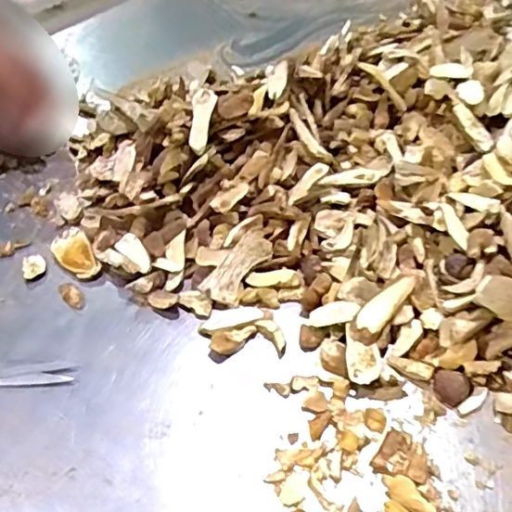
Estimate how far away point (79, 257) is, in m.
0.469
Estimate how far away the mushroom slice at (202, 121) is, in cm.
49.8
